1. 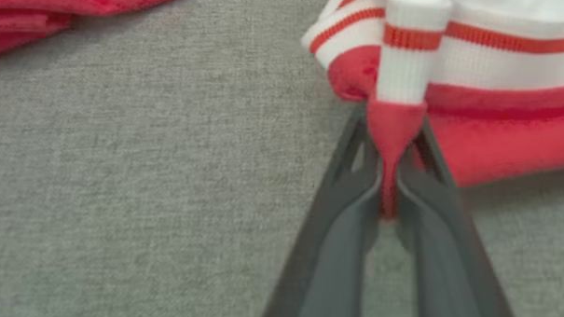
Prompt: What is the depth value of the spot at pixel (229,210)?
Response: approx. 13.8 cm

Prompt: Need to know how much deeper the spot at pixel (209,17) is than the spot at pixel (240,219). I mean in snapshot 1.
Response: approx. 3.7 cm

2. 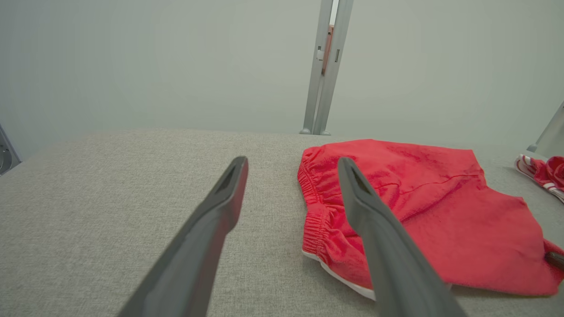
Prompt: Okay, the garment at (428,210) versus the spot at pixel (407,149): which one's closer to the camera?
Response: the garment at (428,210)

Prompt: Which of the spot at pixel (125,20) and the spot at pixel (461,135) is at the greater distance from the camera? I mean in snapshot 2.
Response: the spot at pixel (461,135)

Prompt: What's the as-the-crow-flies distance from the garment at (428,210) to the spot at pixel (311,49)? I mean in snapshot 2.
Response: approx. 55.3 cm

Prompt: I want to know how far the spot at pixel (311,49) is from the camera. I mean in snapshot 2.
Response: approx. 64.4 cm

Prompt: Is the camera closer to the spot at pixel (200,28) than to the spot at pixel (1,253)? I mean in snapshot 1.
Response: no

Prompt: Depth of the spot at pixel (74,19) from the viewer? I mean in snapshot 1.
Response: approx. 17.8 cm

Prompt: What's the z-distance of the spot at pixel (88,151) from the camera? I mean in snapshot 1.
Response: approx. 15.2 cm

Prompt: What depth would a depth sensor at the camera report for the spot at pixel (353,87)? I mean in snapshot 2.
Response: approx. 70.3 cm

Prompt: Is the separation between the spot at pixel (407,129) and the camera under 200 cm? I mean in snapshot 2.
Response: yes

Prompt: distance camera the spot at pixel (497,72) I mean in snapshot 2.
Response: approx. 69.6 cm

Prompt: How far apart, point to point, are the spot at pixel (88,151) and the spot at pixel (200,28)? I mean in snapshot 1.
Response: approx. 5.6 cm

